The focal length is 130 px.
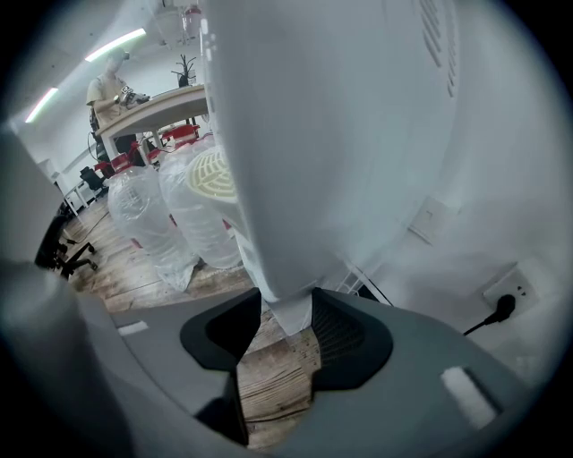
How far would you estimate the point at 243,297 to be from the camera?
7.5 cm

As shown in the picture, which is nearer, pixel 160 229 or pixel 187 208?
pixel 187 208

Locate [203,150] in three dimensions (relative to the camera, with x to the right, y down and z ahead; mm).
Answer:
(-204, -187, 280)

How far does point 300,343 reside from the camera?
13.40 inches

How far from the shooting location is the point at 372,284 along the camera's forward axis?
1.202 ft

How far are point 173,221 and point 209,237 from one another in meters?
0.178

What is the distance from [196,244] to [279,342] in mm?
431

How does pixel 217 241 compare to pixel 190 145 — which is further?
pixel 217 241

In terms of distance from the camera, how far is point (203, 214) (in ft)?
1.191

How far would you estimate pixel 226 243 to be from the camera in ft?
1.531

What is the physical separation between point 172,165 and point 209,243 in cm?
28.0

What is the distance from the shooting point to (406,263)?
25.2 cm

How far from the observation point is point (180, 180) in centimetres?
28.6

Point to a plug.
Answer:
(501,306)

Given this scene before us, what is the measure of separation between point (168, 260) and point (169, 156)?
441 mm

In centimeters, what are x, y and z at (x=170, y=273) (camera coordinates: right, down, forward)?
(-53.1, 21.9, 49.3)

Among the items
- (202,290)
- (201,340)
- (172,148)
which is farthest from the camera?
(202,290)

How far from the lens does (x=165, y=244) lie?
431mm
